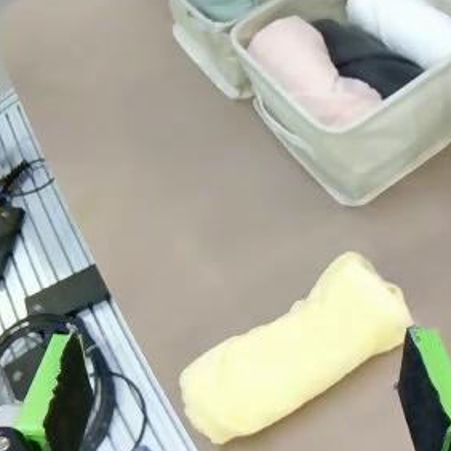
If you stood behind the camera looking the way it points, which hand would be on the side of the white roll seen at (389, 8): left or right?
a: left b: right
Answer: b
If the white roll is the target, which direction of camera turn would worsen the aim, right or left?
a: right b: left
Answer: b
